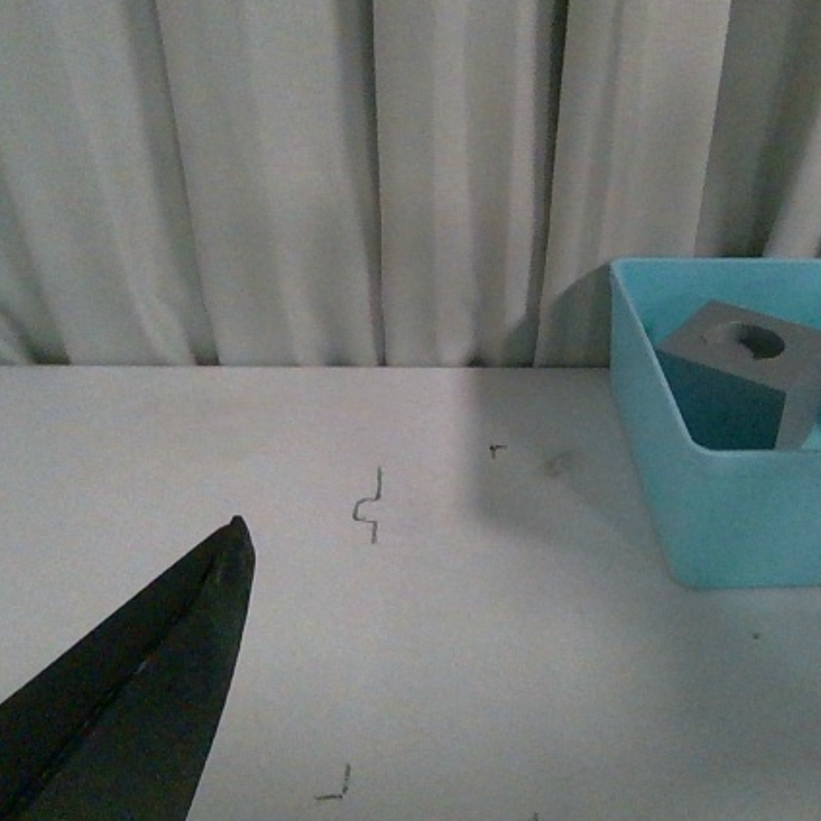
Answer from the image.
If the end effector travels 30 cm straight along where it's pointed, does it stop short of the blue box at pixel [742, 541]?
nope
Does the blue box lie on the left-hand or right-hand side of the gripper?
right
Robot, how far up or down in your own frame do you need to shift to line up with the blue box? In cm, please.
21.5 cm down
